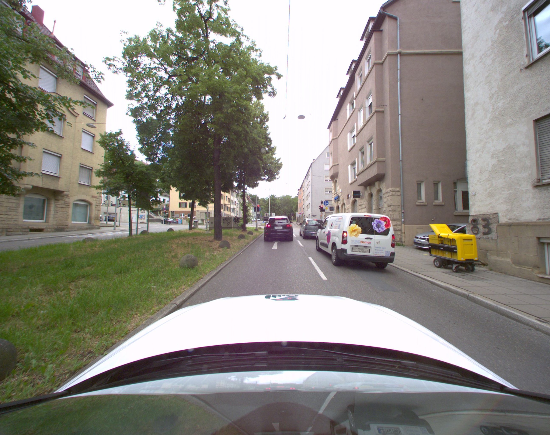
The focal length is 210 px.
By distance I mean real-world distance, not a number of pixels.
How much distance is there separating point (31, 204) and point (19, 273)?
705 inches

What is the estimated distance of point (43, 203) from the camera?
16463 millimetres

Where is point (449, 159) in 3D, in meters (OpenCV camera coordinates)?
(10.19, -3.37, 12.31)

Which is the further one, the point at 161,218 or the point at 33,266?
the point at 161,218

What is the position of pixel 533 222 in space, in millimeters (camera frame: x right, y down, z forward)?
(6575, 150, 5322)

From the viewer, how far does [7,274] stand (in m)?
4.08

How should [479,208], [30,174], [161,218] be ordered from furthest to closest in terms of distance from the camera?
[161,218], [479,208], [30,174]

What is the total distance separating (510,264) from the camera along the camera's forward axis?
5.80m

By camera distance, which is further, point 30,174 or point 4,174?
point 30,174

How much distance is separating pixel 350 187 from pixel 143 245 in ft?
57.5

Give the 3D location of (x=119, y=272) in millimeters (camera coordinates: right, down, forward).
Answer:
(-3719, 1285, 4795)

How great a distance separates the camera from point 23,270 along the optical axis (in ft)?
14.1

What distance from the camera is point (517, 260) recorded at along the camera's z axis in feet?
18.5

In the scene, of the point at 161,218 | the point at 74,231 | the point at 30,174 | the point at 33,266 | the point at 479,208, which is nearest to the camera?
the point at 33,266

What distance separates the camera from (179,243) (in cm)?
922

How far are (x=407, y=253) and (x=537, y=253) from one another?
4.58m

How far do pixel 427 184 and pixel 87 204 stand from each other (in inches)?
1114

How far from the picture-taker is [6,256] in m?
6.02

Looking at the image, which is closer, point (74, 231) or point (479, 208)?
point (479, 208)

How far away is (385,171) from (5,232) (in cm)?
2515

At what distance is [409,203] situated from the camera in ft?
40.1

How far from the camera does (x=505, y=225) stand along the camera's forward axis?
5.93 metres

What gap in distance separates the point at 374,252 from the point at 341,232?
1135 mm
